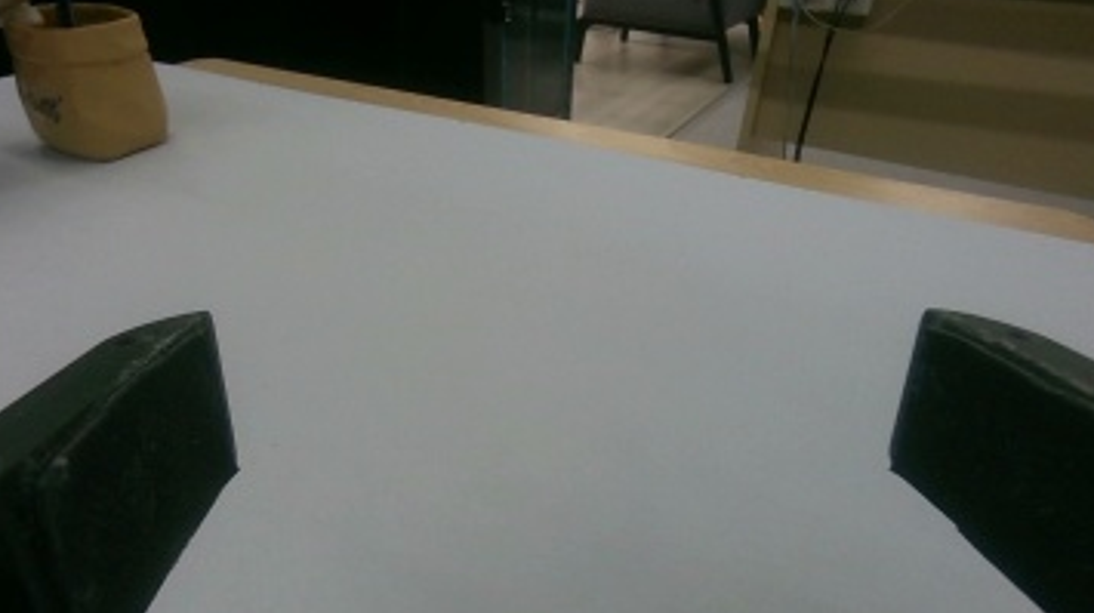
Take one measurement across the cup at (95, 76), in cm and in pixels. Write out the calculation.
Actual size ~ 7.8 cm
Opposite edges: (23, 98), (153, 60)
Apparent size = sqrt((153 - 23)**2 + (98 - 60)**2) = 135 px
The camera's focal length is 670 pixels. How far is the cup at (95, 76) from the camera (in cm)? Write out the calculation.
Depth = focal length * actual size / apparent size = 670 * 7.8 / 135 = 38.7 cm
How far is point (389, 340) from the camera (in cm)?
26.7
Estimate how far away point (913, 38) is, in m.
1.272
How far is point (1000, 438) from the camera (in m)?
0.078
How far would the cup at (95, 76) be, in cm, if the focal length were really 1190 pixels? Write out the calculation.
Depth = focal length * actual size / apparent size = 1190 * 7.8 / 135 = 68.8 cm
